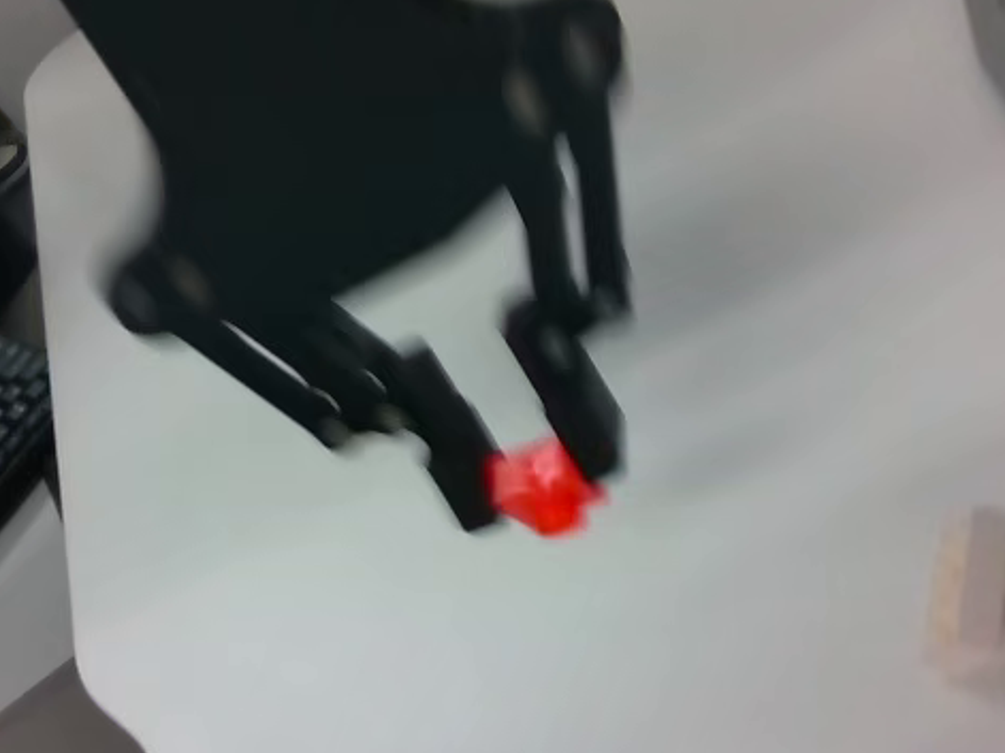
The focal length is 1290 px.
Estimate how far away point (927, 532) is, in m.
0.292
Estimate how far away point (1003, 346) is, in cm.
30.7
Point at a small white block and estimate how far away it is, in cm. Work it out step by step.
Position in the image: (978, 572)
Edges: (969, 676), (985, 508)
Apparent span = √((985 - 969)² + (676 - 508)²) = 169 px
Real span ≈ 3.7 cm
Distance = focal length × real span / apparent span = 1290 × 3.7 / 169 = 28.2 cm
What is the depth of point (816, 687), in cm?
28.5
